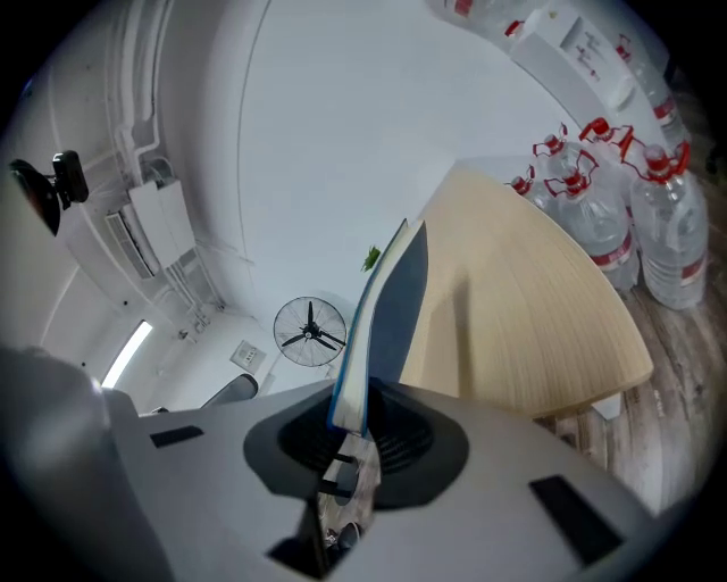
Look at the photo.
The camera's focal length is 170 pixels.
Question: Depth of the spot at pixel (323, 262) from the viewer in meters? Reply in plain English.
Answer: Depth: 1.42 metres.

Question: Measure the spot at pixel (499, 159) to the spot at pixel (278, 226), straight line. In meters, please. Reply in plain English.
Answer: It's about 1.53 metres.

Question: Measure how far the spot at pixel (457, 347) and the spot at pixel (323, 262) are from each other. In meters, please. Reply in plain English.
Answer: That's roughly 1.35 metres.

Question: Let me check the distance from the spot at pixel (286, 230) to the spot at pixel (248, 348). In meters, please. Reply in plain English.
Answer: About 2.56 metres apart.

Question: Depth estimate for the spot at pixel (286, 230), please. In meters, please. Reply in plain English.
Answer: About 1.29 metres.

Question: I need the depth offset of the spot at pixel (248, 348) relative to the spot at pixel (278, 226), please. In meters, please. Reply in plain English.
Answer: The spot at pixel (248, 348) is 1.45 metres farther back.

